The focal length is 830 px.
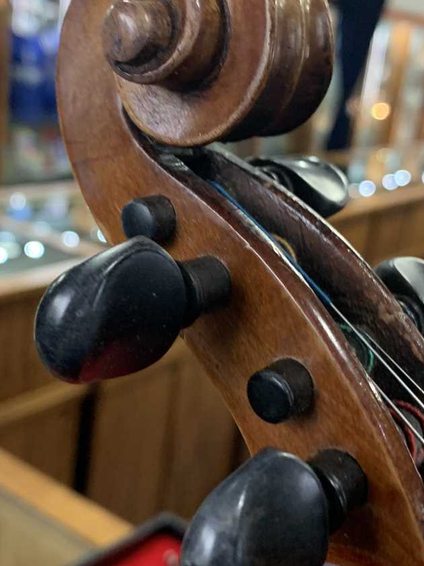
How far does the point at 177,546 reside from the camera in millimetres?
1130

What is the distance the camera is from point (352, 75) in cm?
589

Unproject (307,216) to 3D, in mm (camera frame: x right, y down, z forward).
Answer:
(74, -52, 644)

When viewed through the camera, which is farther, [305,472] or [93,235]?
[93,235]

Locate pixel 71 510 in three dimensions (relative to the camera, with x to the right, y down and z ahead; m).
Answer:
(-0.21, 0.35, 1.28)

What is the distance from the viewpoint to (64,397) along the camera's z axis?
94.9 inches

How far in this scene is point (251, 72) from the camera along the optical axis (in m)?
0.52

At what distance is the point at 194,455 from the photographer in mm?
3021

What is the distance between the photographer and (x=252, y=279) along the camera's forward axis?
1.90 ft

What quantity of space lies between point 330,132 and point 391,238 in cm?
172

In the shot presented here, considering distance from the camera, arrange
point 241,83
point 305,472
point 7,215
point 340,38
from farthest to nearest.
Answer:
1. point 340,38
2. point 7,215
3. point 241,83
4. point 305,472

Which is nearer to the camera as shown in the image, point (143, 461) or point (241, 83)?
point (241, 83)

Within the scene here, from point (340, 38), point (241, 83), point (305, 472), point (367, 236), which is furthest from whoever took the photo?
point (340, 38)

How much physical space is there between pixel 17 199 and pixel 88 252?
39.2 inches

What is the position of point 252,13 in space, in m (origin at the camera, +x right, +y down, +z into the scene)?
(0.03, -0.17, 0.52)

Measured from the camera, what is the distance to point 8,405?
2.28 meters

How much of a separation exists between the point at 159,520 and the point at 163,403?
1601 millimetres

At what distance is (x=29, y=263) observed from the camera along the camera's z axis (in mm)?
2529

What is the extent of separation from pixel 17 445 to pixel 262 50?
1988mm

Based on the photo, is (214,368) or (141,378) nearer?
(214,368)

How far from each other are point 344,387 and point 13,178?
13.7 ft

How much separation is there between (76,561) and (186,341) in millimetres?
540

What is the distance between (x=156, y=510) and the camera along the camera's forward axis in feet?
9.62
